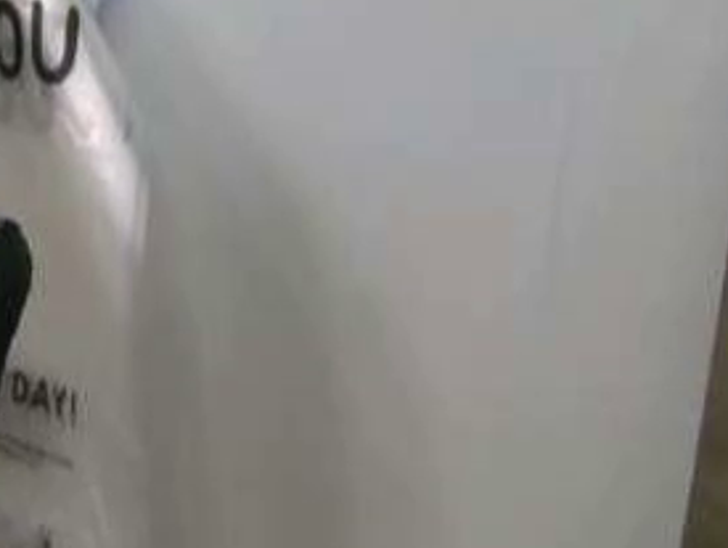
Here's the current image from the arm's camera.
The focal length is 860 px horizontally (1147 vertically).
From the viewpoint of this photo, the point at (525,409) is 58.5 cm away.
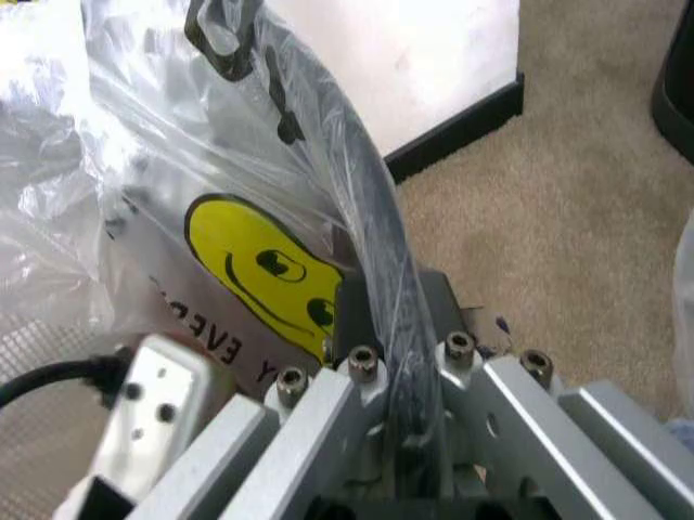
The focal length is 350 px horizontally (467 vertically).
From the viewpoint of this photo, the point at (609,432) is 6.6 cm away.
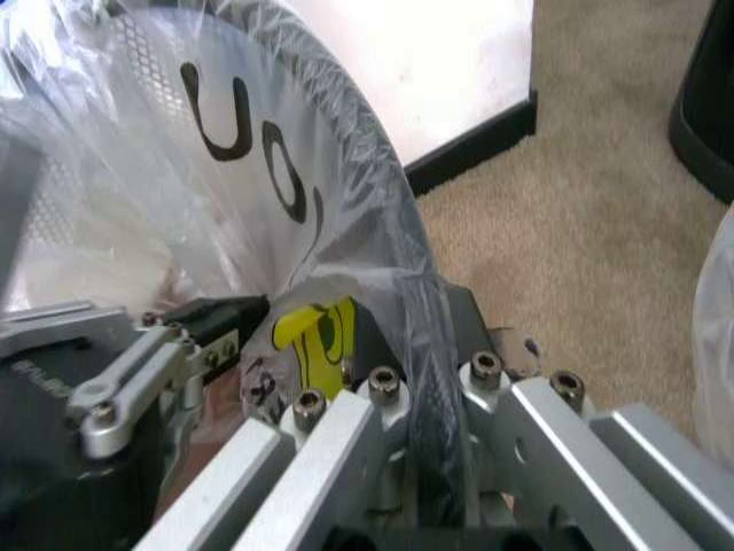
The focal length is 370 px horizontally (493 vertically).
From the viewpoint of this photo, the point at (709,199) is 45.6 cm away.
